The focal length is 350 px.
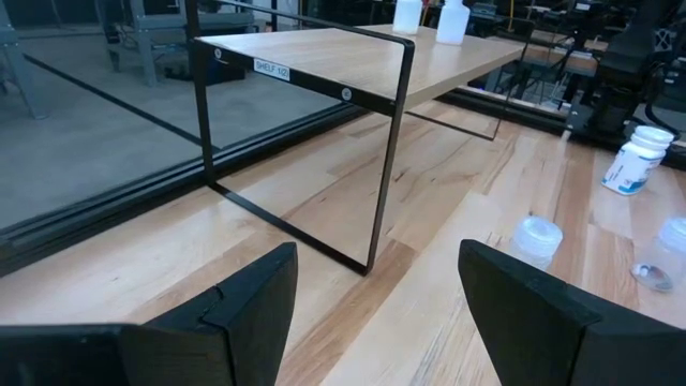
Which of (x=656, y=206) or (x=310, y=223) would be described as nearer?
(x=310, y=223)

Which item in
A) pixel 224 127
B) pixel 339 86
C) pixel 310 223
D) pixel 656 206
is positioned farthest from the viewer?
pixel 224 127

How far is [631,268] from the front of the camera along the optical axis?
33.4 cm

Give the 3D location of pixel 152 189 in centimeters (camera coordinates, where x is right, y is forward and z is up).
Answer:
(-18.4, 32.9, 0.7)

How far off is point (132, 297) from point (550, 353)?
0.266 meters

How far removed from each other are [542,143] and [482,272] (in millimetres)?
605

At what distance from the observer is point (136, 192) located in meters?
0.322

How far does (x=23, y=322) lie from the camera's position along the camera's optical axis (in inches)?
8.67

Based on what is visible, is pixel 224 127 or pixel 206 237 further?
pixel 224 127

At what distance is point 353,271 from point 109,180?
1.933 m

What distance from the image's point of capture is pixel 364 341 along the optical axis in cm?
23.7

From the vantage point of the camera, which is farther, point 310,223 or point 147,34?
point 147,34

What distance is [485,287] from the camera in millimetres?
89

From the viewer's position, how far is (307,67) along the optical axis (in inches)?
10.08

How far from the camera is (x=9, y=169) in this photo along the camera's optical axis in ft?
5.717

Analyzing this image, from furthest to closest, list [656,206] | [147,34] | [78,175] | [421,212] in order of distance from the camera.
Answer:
[147,34]
[78,175]
[656,206]
[421,212]

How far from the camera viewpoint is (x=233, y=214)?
338 millimetres

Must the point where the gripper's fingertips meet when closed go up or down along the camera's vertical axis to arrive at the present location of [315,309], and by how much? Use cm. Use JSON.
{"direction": "down", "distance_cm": 6.3}

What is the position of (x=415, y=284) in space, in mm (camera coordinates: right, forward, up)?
(57, 287, -72)

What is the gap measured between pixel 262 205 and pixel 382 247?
0.130 meters

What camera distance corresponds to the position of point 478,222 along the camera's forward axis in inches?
14.71

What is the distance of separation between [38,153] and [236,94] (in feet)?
5.024

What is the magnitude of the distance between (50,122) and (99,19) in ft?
4.898

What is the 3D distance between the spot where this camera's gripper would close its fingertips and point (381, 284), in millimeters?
182

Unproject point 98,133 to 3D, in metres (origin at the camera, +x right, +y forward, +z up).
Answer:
(-1.573, 2.179, 0.403)

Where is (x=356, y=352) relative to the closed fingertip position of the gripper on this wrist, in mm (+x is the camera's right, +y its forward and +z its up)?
(-3, 120, -84)

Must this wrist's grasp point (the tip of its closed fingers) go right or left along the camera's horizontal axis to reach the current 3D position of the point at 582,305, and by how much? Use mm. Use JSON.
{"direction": "right", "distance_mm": 34}
